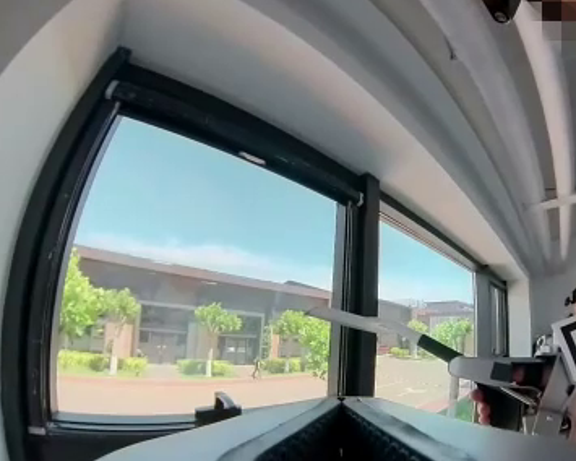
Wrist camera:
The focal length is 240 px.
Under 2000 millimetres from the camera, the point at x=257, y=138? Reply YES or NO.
YES

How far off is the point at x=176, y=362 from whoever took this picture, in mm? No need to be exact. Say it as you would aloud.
five hundred seventy-three millimetres

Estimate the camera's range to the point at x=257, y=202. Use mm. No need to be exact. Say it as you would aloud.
eight hundred seventeen millimetres

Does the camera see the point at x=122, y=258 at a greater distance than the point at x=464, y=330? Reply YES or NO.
NO

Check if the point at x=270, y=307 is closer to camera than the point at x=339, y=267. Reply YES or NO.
YES

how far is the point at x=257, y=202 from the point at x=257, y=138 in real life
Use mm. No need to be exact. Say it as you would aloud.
one hundred ninety-six millimetres

